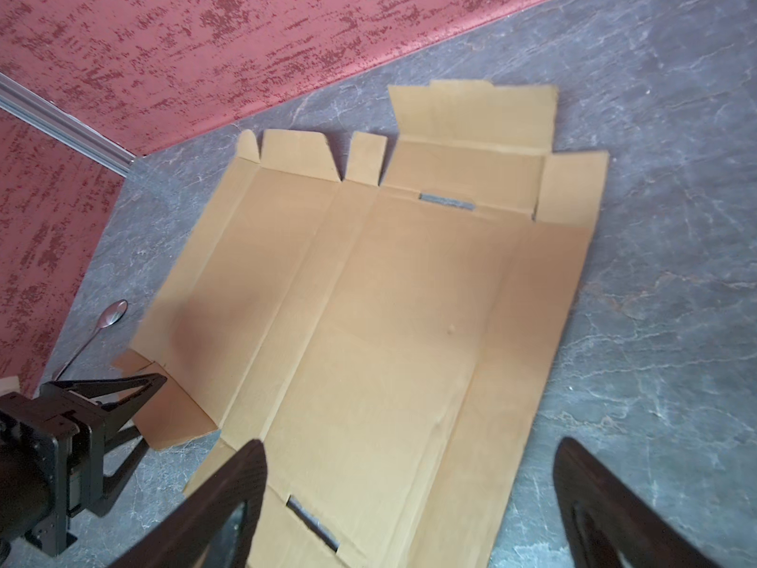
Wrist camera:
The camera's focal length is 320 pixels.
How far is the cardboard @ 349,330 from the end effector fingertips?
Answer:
20.5 cm
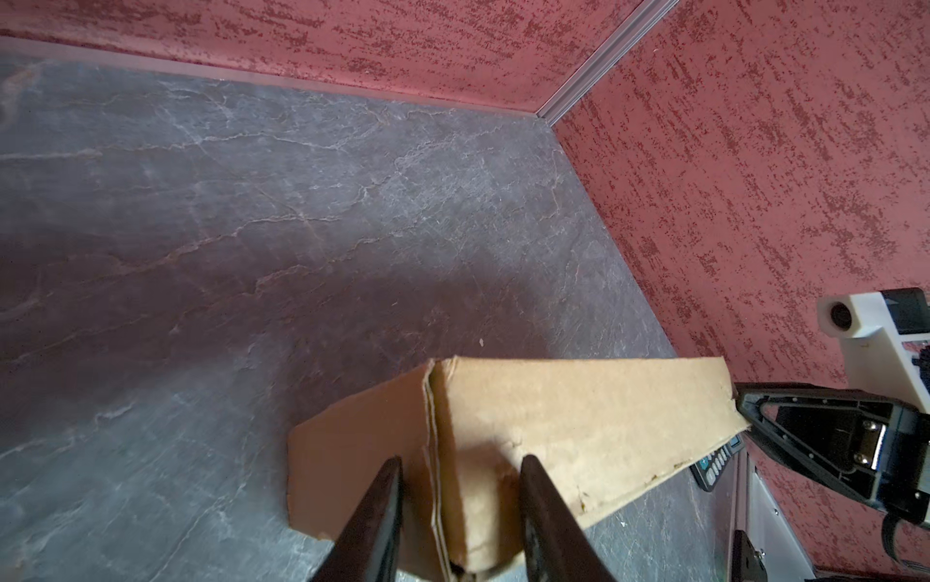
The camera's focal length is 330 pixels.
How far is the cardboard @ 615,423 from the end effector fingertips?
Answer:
8.0 cm
